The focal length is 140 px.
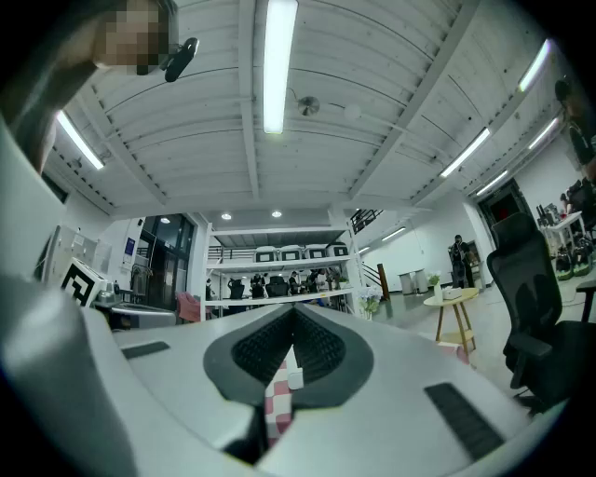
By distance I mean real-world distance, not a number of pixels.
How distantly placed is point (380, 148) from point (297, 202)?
5.683ft

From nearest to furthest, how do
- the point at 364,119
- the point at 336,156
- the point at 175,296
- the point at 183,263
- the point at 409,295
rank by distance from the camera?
the point at 364,119
the point at 336,156
the point at 409,295
the point at 175,296
the point at 183,263

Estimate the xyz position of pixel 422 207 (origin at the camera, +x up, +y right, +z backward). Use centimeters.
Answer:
(84.6, 370.8, -328.1)

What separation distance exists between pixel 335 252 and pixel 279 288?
1465 mm

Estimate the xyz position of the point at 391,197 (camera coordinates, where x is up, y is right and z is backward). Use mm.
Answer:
(978, 2448, -3148)

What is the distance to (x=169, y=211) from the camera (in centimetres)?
227.9

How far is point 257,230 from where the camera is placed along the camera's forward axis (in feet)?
5.790

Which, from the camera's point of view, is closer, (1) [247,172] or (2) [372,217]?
(1) [247,172]

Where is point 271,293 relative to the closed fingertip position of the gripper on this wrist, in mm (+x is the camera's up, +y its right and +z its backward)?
(-1122, -495, -2606)

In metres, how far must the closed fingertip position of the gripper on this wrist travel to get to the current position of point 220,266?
1.692

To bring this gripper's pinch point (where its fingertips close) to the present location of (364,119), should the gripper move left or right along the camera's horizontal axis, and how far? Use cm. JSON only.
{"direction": "right", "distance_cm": 90.9}

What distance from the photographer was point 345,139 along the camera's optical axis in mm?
1725

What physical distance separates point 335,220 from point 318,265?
100.6cm

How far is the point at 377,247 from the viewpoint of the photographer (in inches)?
223.53

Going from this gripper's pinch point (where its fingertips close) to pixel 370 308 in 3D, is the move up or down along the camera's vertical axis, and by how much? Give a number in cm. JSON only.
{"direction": "down", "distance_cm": 33.7}

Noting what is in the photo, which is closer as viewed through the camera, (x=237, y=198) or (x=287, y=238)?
(x=287, y=238)

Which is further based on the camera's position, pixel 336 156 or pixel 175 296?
pixel 175 296

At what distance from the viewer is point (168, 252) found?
4.432 m

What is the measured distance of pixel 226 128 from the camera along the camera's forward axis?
137.5 cm

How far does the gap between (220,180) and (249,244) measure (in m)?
1.225

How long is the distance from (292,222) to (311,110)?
4475 millimetres

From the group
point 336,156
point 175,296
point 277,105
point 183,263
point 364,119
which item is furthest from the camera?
point 183,263

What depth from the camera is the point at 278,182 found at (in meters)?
2.439

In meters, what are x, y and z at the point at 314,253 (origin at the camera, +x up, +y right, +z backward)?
(-0.241, 0.243, -1.874)

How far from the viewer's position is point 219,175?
6.747ft

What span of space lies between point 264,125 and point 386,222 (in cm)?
503.9

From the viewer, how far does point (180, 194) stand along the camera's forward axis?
7.245ft
